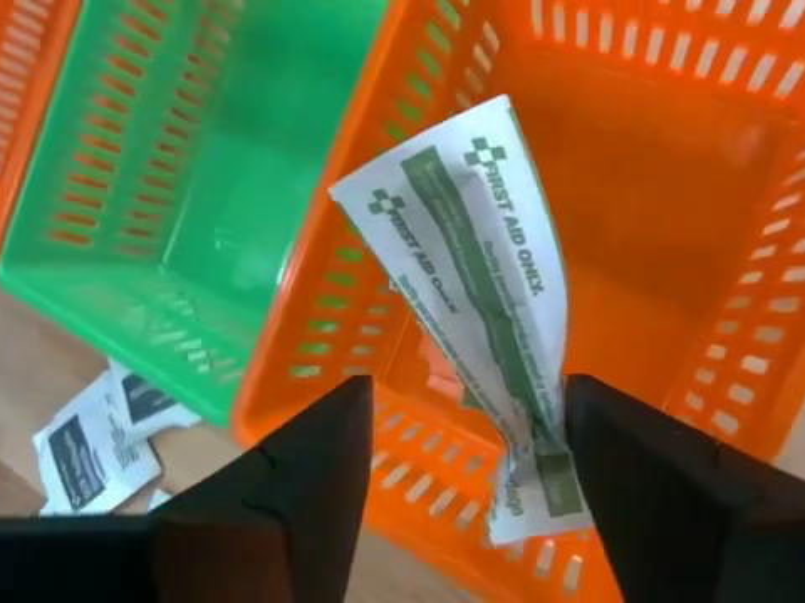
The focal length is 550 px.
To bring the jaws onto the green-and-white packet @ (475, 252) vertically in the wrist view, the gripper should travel 1.2 inches up.
